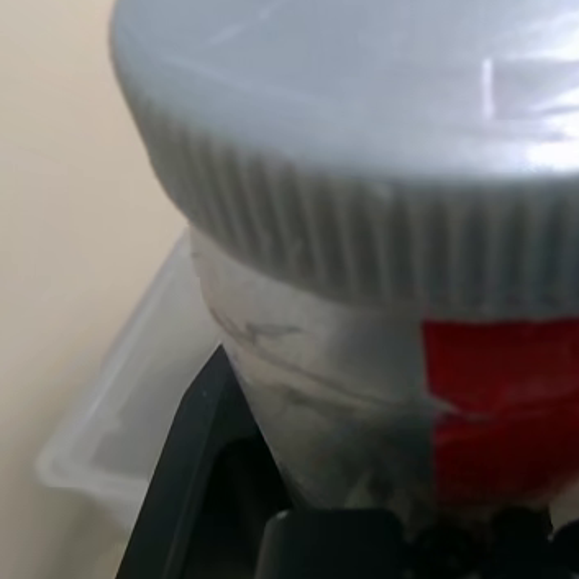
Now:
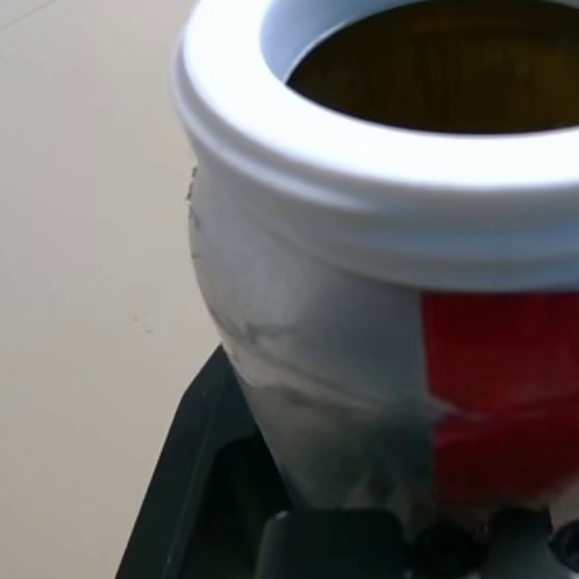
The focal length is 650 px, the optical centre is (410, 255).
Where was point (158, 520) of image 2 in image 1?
on the gripper
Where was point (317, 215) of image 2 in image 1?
moved
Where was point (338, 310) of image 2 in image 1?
moved
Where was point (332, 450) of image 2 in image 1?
on the gripper
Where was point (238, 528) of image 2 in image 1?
on the gripper
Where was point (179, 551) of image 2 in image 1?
on the gripper
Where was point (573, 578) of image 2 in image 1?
on the gripper
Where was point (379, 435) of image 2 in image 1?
on the gripper
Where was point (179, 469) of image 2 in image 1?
on the gripper
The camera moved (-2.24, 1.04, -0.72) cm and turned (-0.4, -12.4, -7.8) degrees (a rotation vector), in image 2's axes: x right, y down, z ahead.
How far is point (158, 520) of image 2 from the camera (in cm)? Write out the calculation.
In image 1: it moves with the camera, so can't triangulate
Depth ≈ 7.0 cm
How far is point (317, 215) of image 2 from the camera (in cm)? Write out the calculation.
In image 1: it moved, so can't triangulate
Depth ≈ 5.3 cm
